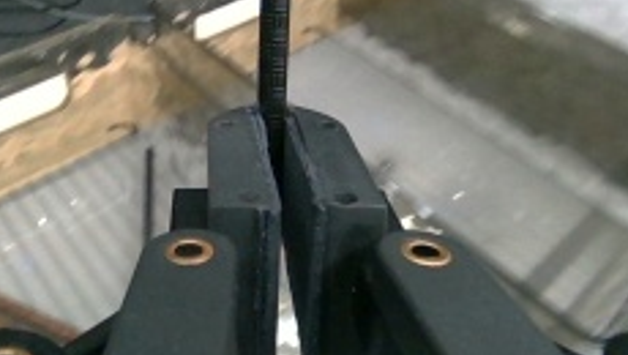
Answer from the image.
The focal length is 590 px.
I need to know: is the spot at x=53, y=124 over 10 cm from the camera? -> Yes
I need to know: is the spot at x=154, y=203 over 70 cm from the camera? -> No
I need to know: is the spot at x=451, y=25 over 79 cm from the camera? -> No
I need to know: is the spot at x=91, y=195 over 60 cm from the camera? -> No
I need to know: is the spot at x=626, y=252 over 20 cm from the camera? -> Yes
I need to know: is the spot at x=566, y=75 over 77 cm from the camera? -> No
